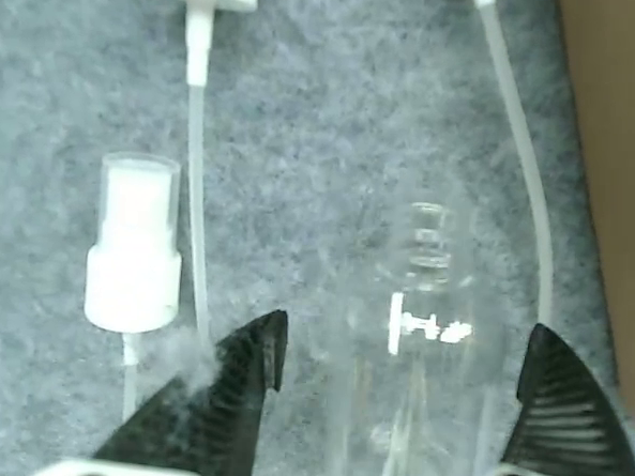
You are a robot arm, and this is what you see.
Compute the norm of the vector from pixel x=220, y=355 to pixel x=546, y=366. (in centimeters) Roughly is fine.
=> 7
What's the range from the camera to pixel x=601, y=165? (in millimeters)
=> 109
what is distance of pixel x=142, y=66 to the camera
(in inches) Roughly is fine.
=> 5
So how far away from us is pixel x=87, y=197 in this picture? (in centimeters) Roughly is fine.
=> 13
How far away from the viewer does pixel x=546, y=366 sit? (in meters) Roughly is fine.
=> 0.10
